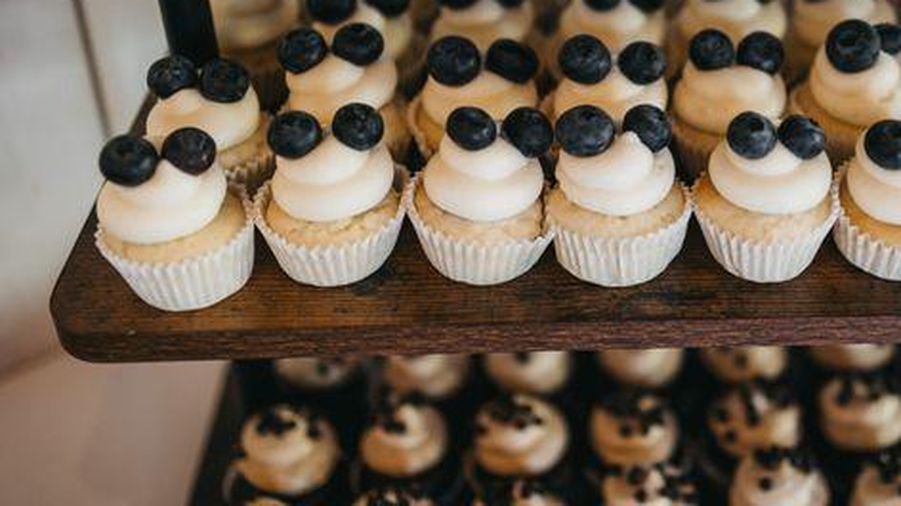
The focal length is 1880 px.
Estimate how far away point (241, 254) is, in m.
0.607
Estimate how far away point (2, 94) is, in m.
0.795
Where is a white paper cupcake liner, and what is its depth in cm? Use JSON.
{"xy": [189, 272], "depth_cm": 59.1}
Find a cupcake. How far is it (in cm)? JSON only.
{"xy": [617, 197], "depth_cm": 60.1}
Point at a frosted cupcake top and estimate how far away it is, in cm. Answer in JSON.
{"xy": [489, 165], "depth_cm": 60.2}
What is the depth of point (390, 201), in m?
0.620
